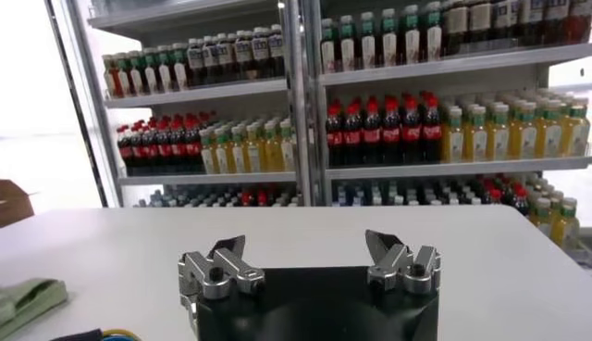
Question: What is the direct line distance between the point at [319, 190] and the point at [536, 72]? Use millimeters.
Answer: 1028 mm

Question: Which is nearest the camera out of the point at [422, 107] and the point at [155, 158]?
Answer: the point at [422, 107]

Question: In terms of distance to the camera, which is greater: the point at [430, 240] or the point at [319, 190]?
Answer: the point at [319, 190]

